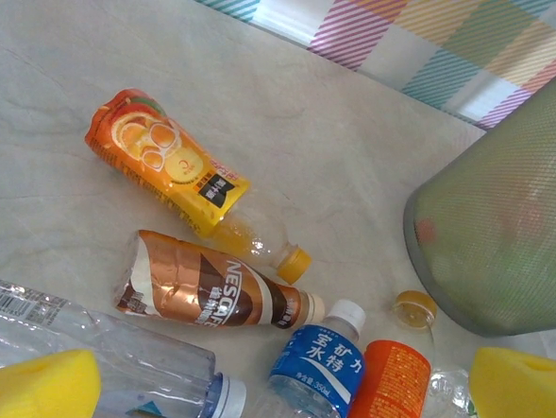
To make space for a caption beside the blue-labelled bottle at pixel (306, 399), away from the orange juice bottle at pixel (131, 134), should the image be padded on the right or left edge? Right
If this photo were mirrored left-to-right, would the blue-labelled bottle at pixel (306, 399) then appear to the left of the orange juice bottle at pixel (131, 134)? Yes
